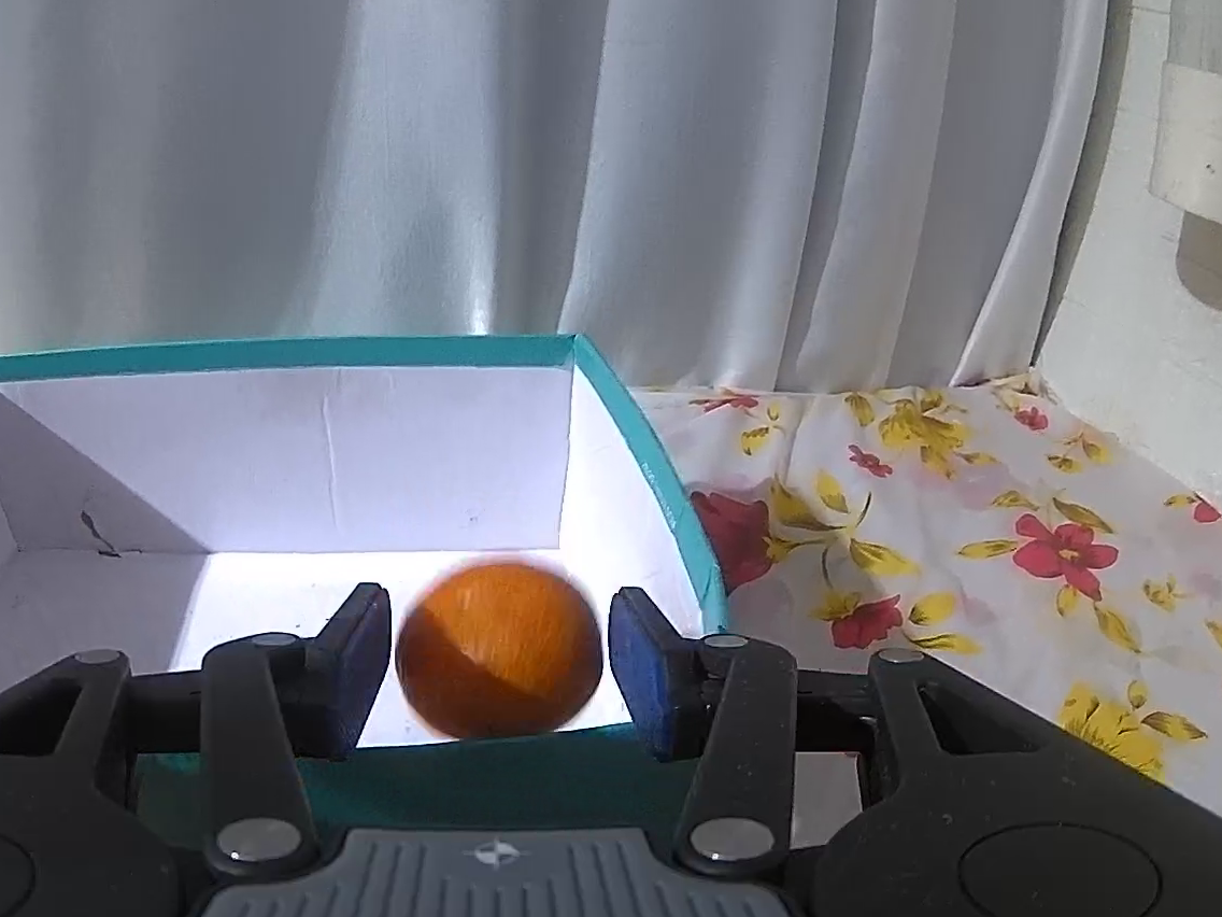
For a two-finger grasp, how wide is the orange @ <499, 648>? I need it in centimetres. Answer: 3.3 cm
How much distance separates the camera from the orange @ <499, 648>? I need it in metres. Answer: 0.117 m
